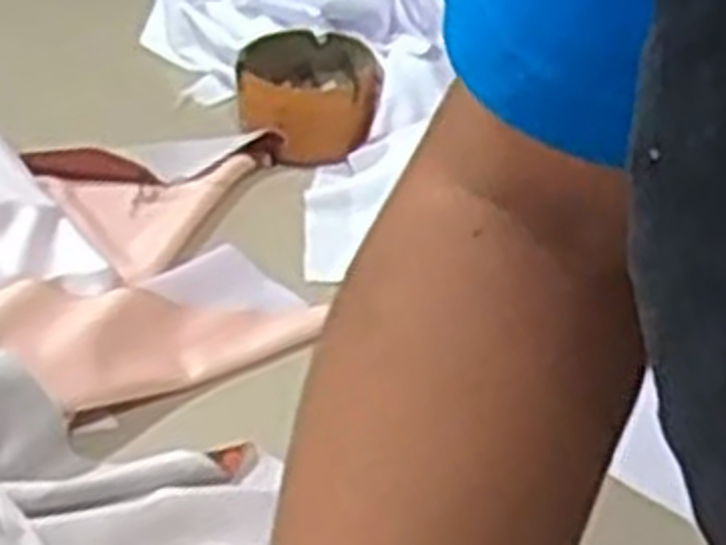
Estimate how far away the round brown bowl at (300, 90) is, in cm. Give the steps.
Edges: (235, 98), (379, 98)
Physical size ≈ 8.8 cm
Size in pixels = 379 - 235 = 144 px
Focal length ≈ 1410 px
Distance from the camera = focal length × physical size / size in pixels = 1410 × 8.8 / 144 = 86.2 cm
